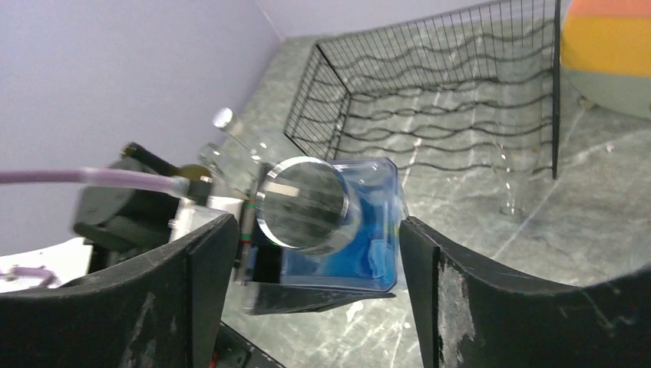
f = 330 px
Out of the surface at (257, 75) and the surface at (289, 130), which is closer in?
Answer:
the surface at (289, 130)
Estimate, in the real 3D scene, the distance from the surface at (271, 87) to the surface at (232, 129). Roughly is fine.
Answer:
427 mm
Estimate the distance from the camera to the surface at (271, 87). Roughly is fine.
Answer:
869 mm
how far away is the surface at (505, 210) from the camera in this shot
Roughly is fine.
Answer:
426 mm
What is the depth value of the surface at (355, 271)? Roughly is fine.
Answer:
158 mm
